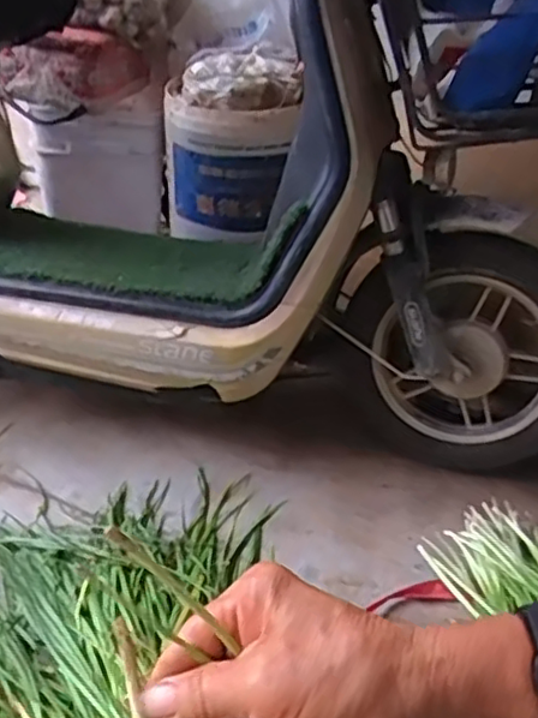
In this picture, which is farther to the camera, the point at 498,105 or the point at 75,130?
the point at 75,130

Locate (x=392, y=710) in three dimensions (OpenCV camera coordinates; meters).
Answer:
(0.047, 0.135, 0.276)

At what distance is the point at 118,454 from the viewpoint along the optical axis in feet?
3.75

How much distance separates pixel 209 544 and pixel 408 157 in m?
0.60

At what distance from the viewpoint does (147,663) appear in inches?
32.37

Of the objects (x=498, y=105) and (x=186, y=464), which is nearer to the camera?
(x=498, y=105)

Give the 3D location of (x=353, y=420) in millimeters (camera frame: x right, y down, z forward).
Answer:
(136, 99, 1168)

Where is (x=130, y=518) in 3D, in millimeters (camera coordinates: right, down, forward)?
(-191, 220, 1018)

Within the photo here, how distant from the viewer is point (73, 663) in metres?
0.84

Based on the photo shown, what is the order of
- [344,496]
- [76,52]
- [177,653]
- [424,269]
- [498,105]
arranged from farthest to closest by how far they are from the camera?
[76,52] > [344,496] > [424,269] > [498,105] > [177,653]

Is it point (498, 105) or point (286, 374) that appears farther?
point (286, 374)

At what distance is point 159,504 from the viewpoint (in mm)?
1062

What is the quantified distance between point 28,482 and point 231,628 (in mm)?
862

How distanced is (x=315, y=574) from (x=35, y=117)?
88.9 centimetres

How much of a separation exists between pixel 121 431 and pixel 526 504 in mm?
626

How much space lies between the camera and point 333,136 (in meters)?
0.85

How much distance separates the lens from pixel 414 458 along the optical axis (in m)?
1.12

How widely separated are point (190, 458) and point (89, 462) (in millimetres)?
154

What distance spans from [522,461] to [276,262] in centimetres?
51.0

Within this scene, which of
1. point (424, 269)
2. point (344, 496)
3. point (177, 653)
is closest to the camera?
point (177, 653)

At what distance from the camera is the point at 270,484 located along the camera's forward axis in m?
1.09

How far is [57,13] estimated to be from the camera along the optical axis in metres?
1.03

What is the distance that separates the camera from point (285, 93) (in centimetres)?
118.0
